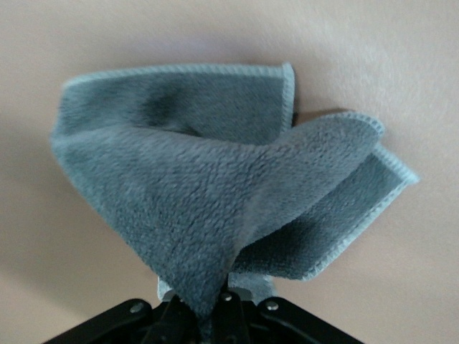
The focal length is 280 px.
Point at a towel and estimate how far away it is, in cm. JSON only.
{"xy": [187, 154], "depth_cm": 11.5}
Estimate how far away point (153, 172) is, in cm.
11.5
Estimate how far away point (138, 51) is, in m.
0.143
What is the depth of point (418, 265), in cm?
15.7
